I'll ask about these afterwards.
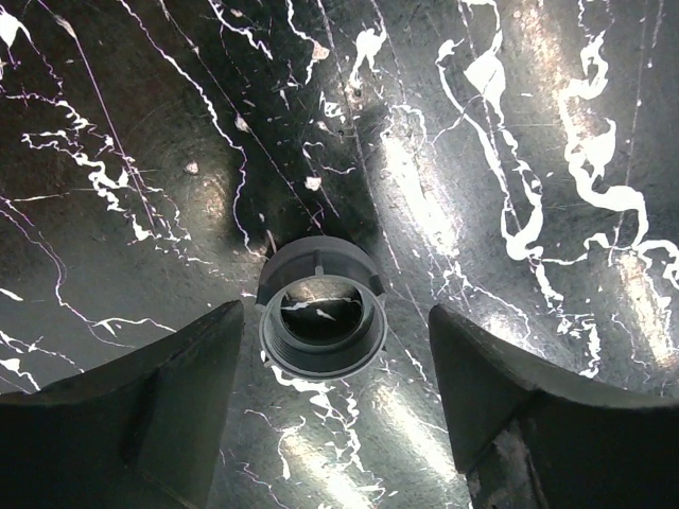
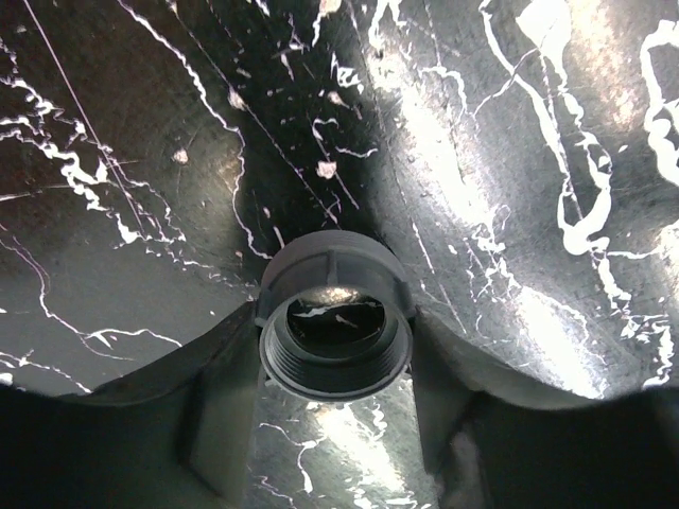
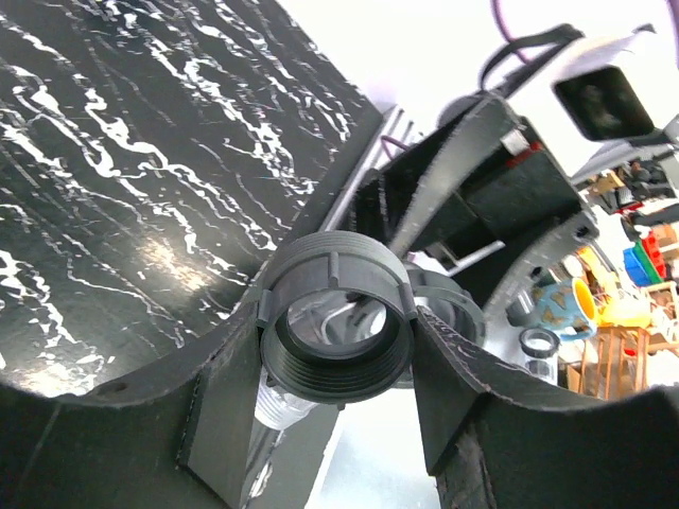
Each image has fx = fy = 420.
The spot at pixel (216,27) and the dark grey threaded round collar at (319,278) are 546mm apart.
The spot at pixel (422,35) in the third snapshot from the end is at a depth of 153mm.
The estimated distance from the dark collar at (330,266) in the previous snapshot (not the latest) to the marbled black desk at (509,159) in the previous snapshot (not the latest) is 73mm.
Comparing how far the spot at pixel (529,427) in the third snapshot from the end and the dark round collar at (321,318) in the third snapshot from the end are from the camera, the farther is the dark round collar at (321,318) in the third snapshot from the end.
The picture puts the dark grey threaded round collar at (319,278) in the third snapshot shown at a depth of 128mm.
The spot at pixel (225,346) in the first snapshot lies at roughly 126mm from the camera.
